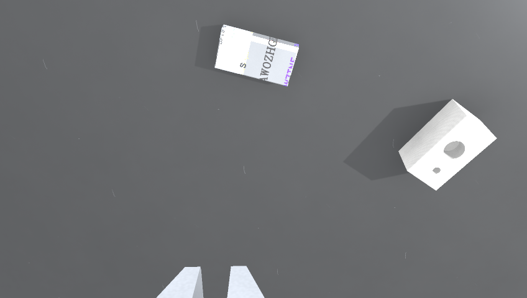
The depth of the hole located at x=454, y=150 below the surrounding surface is 1.4 centimetres.
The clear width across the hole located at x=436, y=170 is 0.7 centimetres.
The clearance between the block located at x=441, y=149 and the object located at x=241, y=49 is 13.0 centimetres.
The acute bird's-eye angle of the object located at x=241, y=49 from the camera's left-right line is 14°.
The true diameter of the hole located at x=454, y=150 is 1.8 centimetres.
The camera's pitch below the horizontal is 60°.
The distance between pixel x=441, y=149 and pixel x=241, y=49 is 19.3 centimetres.
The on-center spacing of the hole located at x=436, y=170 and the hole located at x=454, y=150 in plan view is 2.4 centimetres.
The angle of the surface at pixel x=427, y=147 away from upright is 1°.
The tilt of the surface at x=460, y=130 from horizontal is 0°.
